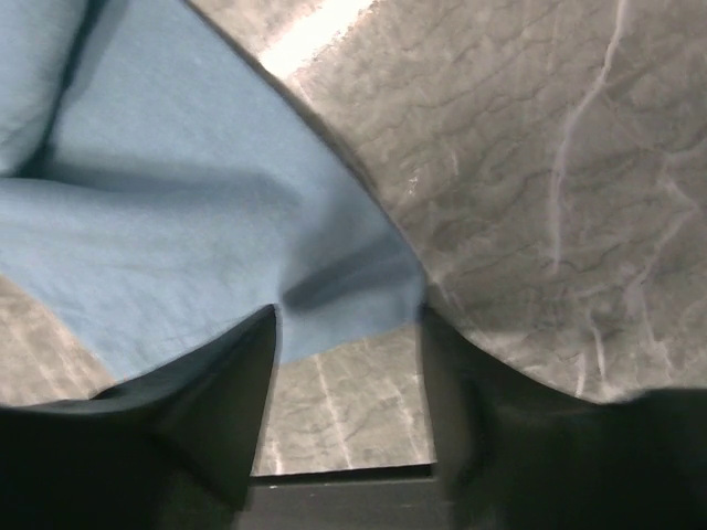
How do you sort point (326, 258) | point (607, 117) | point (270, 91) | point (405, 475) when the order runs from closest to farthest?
point (607, 117) → point (270, 91) → point (326, 258) → point (405, 475)

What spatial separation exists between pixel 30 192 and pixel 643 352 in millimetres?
215

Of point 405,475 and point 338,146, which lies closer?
point 338,146

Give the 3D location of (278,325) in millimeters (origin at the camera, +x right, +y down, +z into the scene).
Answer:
(-34, 26, 178)

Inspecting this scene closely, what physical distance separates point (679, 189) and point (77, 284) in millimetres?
243

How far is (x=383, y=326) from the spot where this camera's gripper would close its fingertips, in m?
0.018

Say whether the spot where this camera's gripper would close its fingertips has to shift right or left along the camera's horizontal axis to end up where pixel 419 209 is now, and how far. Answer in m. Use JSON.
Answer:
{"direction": "right", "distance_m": 0.022}

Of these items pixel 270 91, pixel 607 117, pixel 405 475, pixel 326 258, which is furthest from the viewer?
pixel 405 475

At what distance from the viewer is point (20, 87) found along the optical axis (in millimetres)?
135

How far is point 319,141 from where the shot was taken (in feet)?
0.422

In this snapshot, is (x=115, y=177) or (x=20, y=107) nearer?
(x=20, y=107)

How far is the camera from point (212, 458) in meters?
0.088

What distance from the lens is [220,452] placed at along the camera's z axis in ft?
0.303

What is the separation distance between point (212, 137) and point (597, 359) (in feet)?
0.467

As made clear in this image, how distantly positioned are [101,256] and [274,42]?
0.387ft

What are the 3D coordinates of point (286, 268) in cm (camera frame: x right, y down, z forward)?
(-2.8, 0.2, 16.0)

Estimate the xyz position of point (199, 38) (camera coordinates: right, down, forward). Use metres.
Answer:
(-0.047, -0.064, 0.123)

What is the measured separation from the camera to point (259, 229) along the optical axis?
0.154 metres

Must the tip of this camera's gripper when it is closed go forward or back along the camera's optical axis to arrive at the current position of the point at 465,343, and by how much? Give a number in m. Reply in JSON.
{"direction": "back", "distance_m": 0.043}

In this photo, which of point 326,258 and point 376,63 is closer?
point 376,63

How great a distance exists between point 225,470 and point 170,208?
0.102 m

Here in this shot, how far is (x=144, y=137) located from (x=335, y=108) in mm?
73

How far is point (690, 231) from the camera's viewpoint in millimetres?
108

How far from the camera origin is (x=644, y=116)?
0.099 metres

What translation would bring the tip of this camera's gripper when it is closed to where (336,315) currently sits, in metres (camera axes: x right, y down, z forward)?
(-0.004, 0.001, 0.015)

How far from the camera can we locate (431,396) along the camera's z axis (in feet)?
0.407

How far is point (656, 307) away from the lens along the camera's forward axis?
4.79 inches
